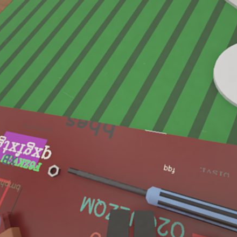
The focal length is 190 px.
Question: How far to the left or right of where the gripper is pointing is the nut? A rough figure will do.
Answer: Left 8 cm

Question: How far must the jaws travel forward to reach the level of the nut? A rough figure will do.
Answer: 6 cm

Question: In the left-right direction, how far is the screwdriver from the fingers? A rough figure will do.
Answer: Right 4 cm

